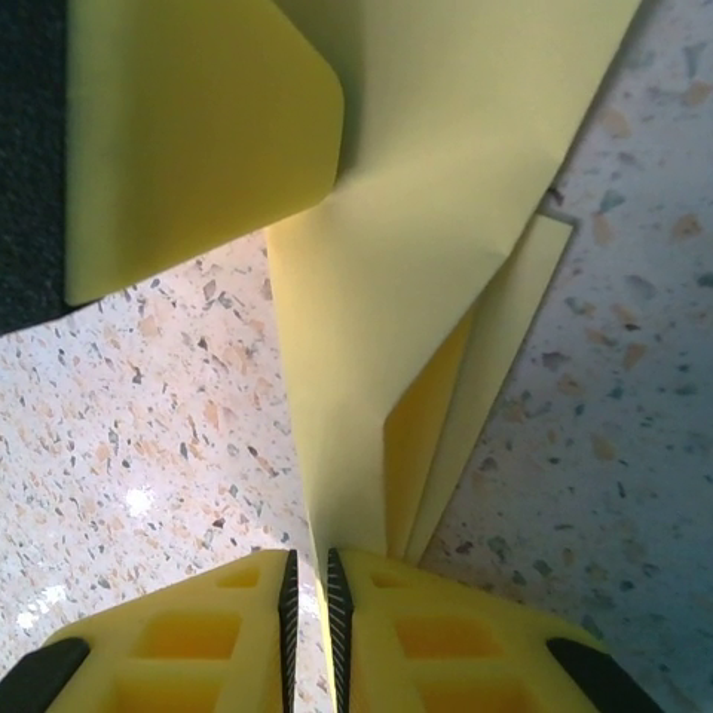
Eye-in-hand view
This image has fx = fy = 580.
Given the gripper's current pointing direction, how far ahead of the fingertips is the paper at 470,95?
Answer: 0.2 inches
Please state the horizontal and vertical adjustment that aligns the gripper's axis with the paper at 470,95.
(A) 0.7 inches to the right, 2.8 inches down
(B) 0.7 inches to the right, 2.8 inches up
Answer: (B)
